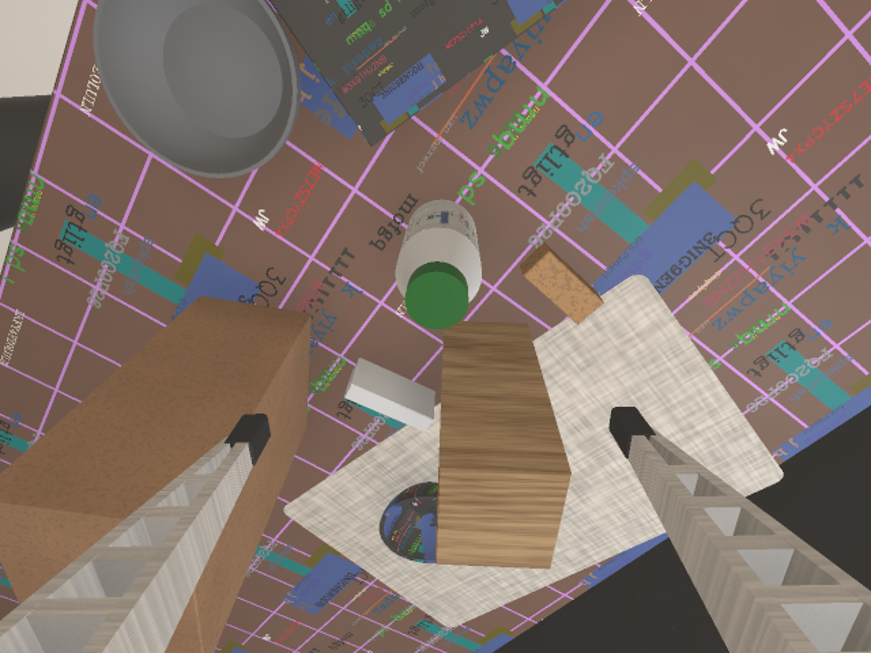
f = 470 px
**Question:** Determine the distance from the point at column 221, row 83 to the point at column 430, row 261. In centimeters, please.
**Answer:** 17

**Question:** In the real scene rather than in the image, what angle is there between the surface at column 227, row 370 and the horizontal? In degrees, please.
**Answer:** 90

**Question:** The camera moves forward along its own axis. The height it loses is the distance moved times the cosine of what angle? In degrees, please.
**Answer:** 29

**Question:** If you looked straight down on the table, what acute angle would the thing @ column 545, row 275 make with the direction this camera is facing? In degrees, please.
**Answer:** 52

